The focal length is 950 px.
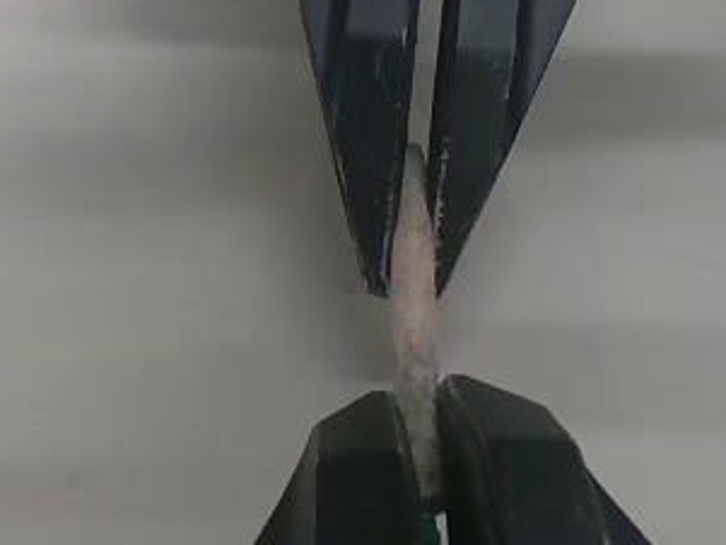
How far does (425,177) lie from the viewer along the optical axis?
0.409 feet

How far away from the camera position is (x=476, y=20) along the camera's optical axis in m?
0.123

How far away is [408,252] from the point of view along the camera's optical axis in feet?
0.387

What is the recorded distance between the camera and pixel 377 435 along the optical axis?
3.21 inches

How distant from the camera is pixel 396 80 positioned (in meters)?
0.121

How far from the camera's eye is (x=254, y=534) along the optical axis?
11.2 cm

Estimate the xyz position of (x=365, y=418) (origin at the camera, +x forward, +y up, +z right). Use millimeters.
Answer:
(85, -13, 0)

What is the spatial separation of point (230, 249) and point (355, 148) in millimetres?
28

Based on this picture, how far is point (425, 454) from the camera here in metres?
0.093

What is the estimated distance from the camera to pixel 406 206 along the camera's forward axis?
121 millimetres

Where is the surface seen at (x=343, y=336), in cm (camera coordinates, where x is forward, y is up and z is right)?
(12.8, -0.9, -0.3)

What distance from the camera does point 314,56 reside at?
122mm

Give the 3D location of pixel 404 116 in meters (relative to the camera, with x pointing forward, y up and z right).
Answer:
(0.122, 0.020, 0.005)
